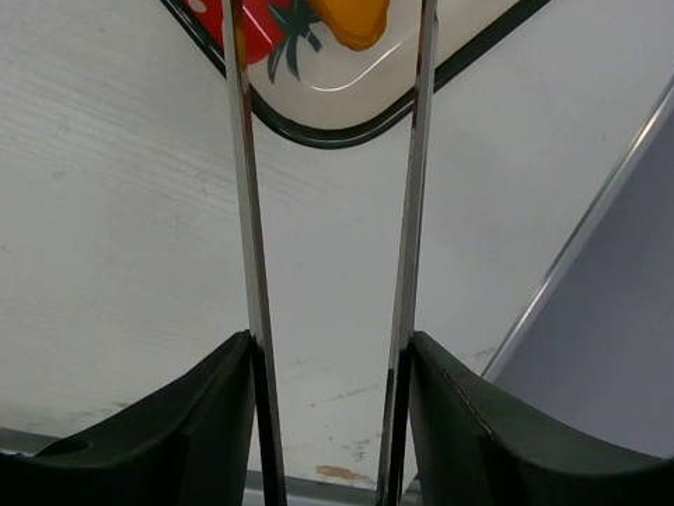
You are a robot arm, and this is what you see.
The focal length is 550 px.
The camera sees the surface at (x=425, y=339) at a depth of 13.8 cm.
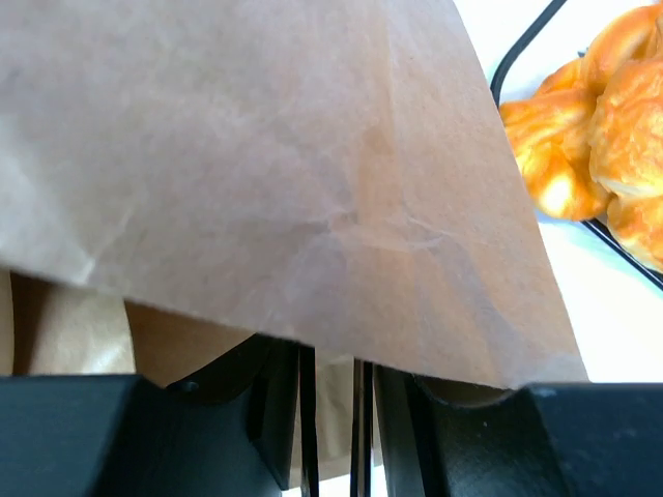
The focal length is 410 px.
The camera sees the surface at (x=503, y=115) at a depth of 19.7 cm.
